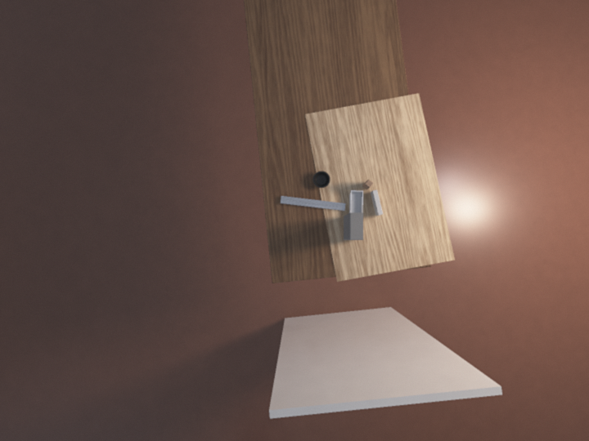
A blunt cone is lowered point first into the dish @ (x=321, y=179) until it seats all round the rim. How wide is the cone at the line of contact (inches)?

2

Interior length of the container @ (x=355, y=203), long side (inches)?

3

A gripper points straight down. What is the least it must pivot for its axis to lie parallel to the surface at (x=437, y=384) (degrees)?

0

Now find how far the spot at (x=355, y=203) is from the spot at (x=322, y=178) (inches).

6

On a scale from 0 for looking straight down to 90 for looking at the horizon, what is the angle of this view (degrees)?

4

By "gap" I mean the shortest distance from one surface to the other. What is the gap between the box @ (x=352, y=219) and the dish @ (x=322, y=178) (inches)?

5

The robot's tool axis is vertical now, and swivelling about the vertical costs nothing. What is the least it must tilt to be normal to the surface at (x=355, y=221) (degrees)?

0

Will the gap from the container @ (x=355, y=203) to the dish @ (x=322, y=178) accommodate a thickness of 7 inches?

No

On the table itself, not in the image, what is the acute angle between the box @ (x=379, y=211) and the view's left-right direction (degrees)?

77

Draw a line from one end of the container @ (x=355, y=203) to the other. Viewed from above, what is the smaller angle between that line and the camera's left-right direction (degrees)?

88

